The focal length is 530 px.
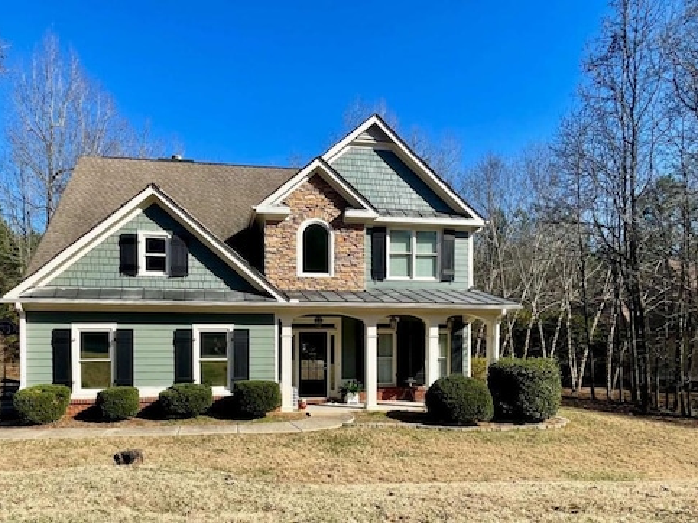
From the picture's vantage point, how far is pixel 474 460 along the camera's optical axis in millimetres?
9898

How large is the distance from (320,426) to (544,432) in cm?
518

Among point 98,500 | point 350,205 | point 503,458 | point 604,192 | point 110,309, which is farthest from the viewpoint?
point 604,192

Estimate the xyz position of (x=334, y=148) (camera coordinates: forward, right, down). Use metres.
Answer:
(16.25, -0.46, -3.49)

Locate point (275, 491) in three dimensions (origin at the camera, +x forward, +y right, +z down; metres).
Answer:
(6.80, -0.96, 2.99)

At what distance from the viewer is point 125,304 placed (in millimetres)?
12436

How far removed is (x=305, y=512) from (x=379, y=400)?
10360 mm

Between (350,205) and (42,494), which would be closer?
(42,494)

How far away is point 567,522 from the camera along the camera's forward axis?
228 inches

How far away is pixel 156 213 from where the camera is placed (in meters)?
13.6

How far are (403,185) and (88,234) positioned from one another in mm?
9286

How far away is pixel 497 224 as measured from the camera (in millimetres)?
31652

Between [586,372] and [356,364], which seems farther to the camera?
[586,372]

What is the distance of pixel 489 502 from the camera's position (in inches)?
257

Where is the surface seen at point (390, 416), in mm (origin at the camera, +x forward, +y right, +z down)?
(13349, 1035, 3896)

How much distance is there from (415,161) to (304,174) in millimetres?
3797

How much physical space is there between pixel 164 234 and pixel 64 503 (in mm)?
8747

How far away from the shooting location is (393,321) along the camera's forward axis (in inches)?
646

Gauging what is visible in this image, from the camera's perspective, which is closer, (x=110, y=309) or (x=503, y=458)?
(x=503, y=458)

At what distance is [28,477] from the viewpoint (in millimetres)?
7038

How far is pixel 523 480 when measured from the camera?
861 centimetres

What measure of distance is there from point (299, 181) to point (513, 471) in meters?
9.32

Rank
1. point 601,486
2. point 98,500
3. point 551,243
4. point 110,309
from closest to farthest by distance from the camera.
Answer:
point 98,500
point 601,486
point 110,309
point 551,243
